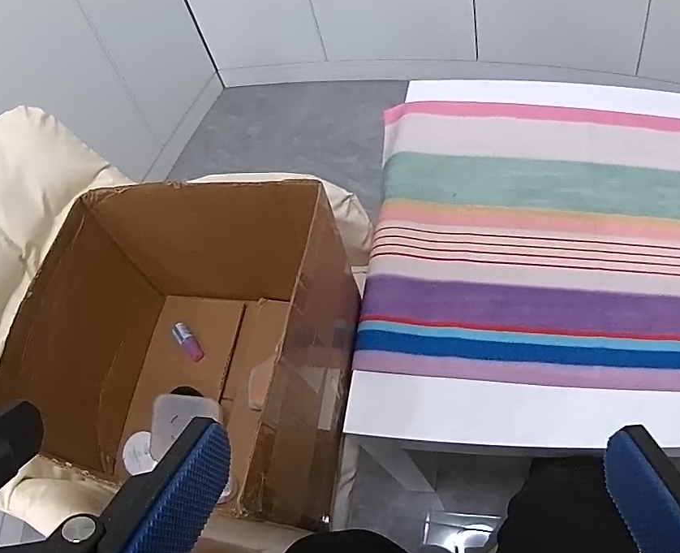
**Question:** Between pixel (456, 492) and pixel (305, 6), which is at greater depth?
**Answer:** pixel (305, 6)

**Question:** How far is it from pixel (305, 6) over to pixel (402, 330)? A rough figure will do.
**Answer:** 119cm

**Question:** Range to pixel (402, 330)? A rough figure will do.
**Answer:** 52cm

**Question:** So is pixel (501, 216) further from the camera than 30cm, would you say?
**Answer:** yes

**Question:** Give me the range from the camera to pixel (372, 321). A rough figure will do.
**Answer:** 54cm

